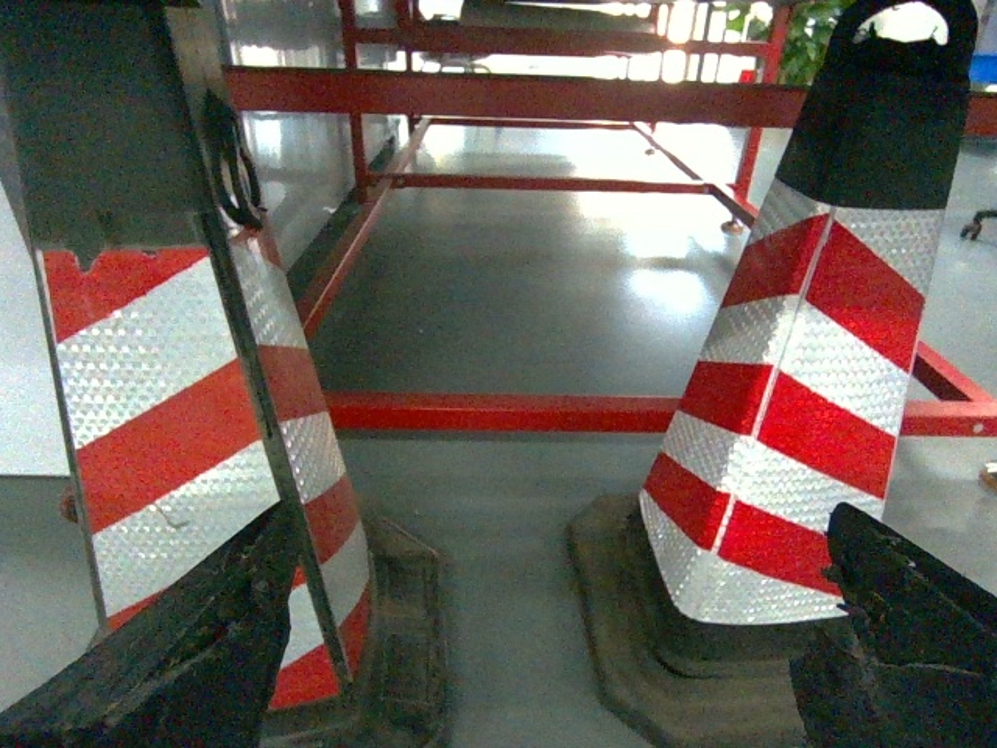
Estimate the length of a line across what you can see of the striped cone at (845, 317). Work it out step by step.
Actual size ≈ 16.2 cm
Edge pixels: (736, 271), (915, 347)
Apparent size = √((915 − 736)² + (347 − 271)²) = 194 px
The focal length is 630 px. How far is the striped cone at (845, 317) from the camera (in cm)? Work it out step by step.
Distance = focal length × actual size / apparent size = 630 × 16.2 / 194 = 52.6 cm
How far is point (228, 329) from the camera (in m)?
0.404
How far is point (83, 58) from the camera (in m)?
0.328
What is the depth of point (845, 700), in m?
0.090
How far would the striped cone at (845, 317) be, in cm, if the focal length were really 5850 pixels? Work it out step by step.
Distance = focal length × actual size / apparent size = 5850 × 16.2 / 194 = 488.5 cm
